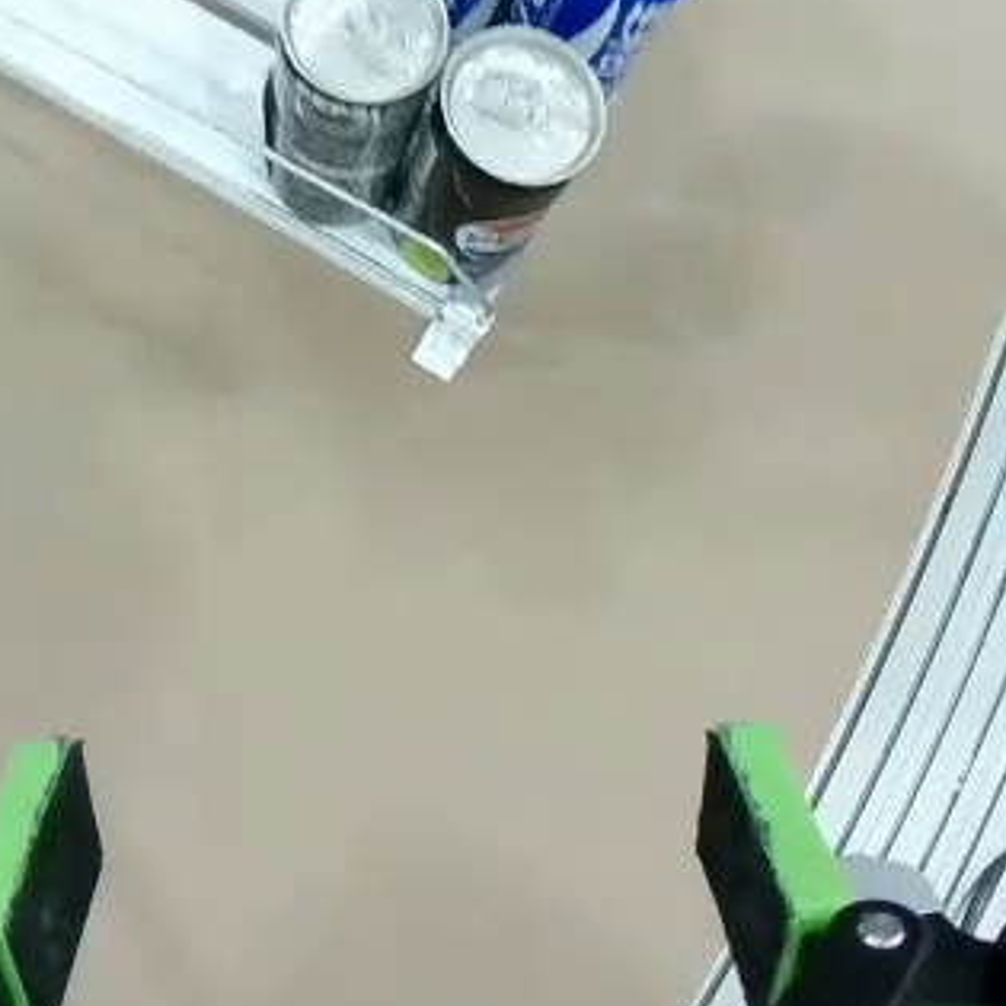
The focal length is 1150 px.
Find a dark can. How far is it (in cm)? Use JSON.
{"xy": [518, 116], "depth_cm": 34.2}
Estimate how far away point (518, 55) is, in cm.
34.4
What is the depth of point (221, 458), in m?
0.434
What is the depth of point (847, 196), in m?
0.500
